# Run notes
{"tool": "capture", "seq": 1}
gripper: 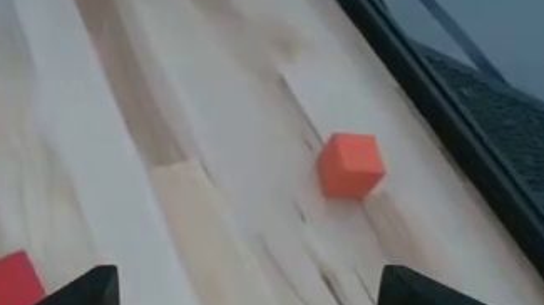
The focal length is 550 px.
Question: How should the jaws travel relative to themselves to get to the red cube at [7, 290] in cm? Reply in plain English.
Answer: 10.6 centimeters to the left, 8.0 centimeters down and 13.6 centimeters forward.

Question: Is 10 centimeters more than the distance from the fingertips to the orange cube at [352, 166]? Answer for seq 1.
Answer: No

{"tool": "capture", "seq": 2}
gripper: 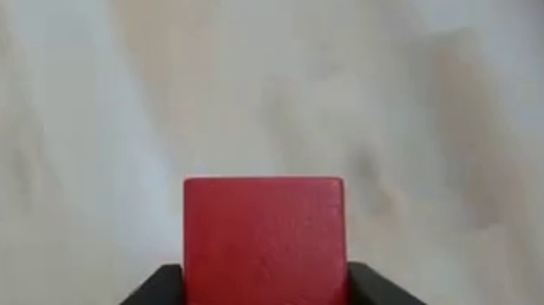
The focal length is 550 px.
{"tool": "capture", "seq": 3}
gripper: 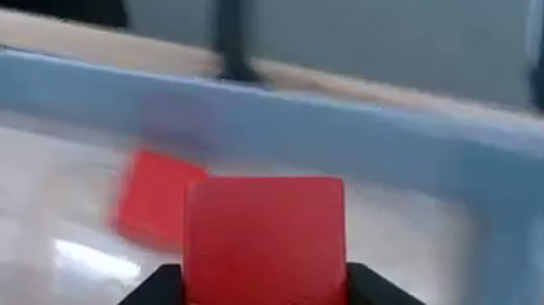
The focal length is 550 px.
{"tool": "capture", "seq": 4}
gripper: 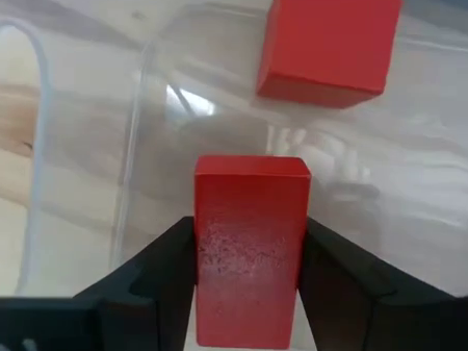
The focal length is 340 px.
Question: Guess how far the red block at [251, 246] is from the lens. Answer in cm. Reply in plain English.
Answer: It's about 9.3 centimeters away.

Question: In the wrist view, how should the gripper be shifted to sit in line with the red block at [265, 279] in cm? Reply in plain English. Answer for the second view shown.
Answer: 0.1 centimeters to the right and 0.9 centimeters up to line up with the red block at [265, 279].

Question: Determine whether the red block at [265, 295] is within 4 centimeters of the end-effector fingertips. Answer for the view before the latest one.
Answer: Yes

